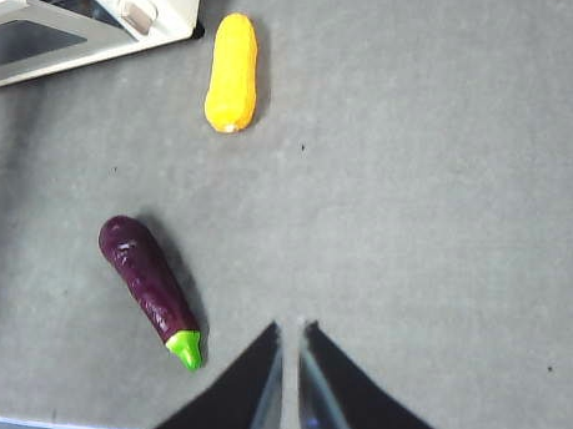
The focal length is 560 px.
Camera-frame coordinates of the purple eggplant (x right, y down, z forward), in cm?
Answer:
(-12.9, 5.5, 48.4)
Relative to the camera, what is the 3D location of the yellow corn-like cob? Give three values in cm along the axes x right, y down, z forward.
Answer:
(-6.0, -14.3, 52.3)
